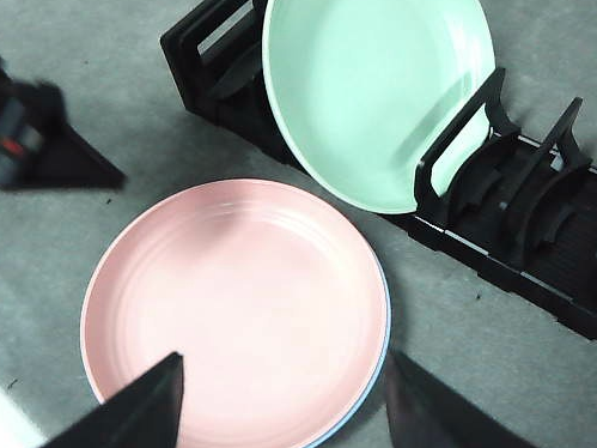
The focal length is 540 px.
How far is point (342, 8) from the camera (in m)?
0.38
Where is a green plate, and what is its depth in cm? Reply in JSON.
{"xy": [373, 67], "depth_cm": 39.0}
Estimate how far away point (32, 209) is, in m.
0.46
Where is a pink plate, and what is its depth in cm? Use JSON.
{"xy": [237, 319], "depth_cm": 38.1}
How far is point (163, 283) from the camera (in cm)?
39.9
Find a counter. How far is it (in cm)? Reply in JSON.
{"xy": [46, 229], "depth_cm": 44.7}
